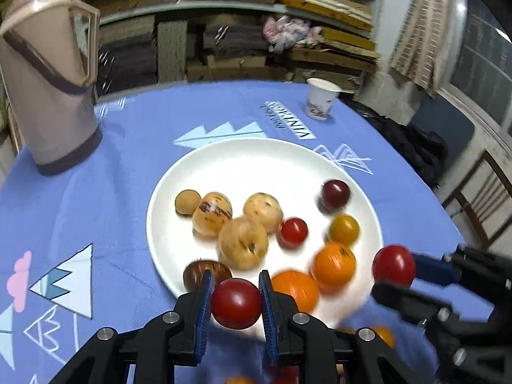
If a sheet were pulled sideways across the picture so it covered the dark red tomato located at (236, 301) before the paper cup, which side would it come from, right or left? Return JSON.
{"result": "left"}
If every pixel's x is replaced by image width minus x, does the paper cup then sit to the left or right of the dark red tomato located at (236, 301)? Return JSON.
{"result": "left"}
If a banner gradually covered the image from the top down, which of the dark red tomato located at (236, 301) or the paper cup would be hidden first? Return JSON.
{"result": "the paper cup"}
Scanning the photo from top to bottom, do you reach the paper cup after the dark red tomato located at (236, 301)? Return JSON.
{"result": "no"}
